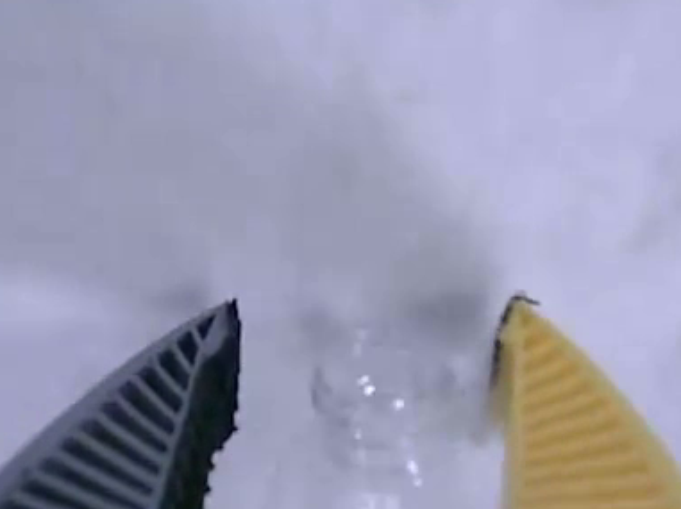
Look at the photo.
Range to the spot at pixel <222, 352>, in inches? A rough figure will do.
5 inches.

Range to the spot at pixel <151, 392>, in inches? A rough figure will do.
4 inches.

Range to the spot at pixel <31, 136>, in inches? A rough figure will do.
5 inches.

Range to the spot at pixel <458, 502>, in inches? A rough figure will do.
6 inches.

